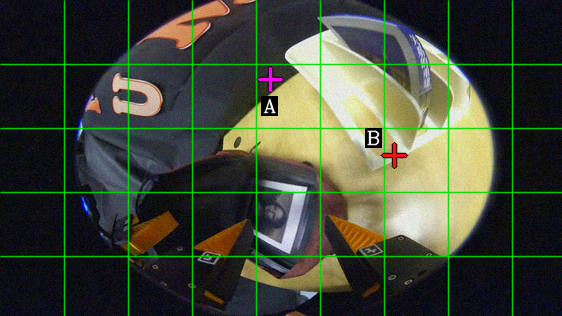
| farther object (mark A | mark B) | mark A |
